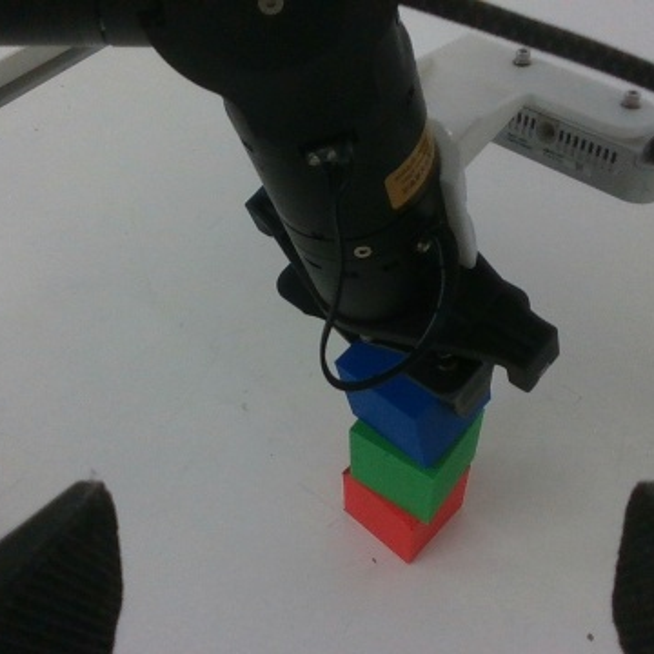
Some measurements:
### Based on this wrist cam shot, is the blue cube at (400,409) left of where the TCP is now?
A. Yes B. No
B. No

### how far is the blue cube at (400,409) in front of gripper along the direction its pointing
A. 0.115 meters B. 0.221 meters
B. 0.221 meters

